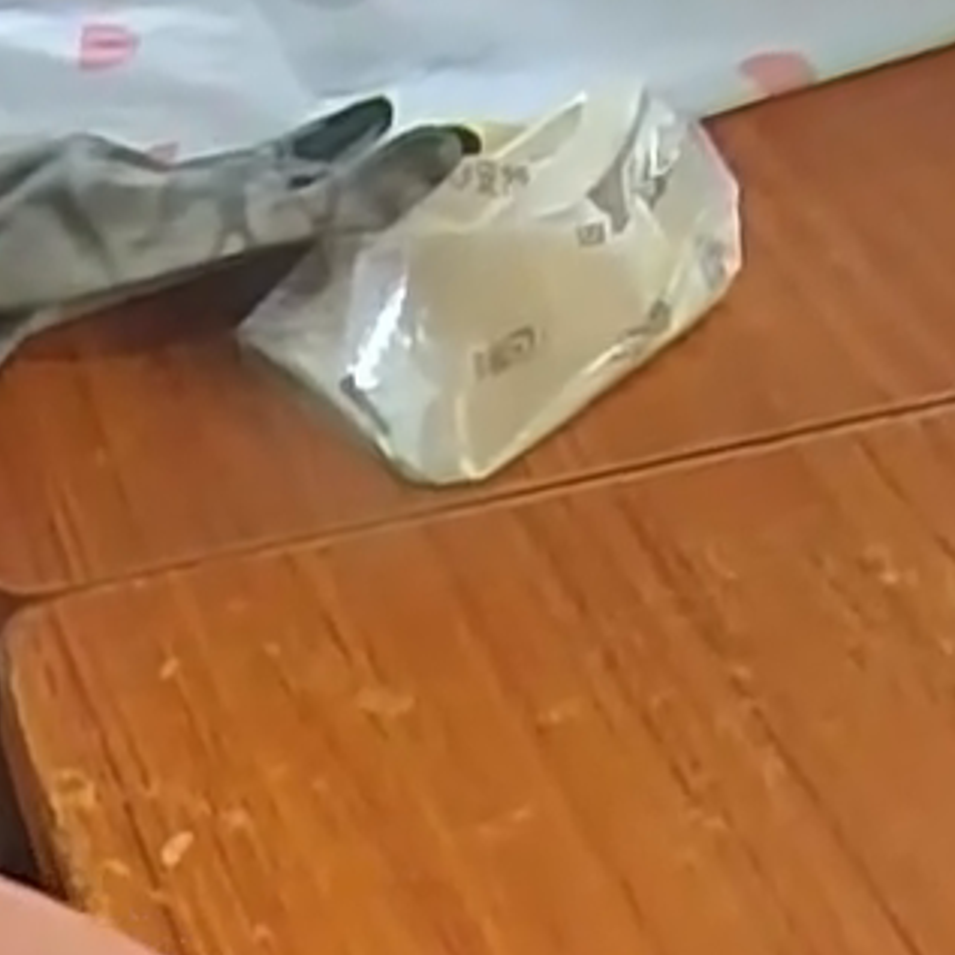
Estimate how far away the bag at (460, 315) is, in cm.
56.8
